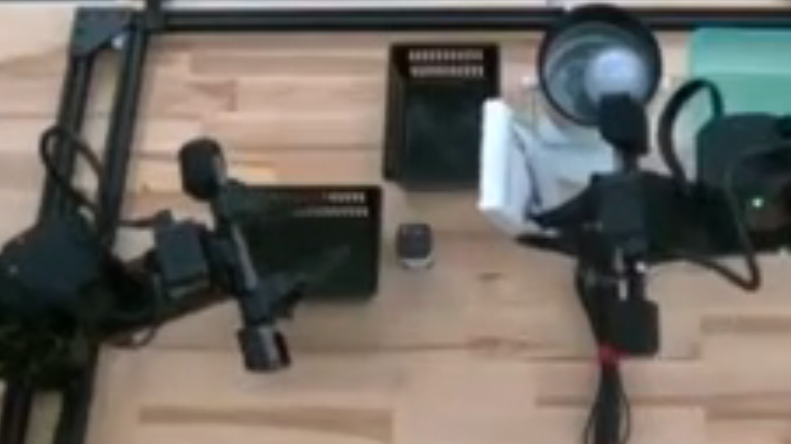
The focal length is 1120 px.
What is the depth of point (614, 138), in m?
0.790
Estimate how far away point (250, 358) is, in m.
0.821
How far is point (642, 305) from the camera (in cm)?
76.8
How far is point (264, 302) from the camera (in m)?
0.830
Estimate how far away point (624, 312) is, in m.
0.763
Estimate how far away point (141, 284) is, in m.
0.845
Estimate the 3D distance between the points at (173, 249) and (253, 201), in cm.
8.5
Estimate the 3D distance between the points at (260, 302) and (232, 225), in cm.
7.6
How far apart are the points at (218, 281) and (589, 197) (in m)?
0.287
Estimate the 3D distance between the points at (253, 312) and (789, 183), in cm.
40.6
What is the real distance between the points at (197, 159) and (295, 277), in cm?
11.9
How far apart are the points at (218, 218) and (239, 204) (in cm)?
2.4
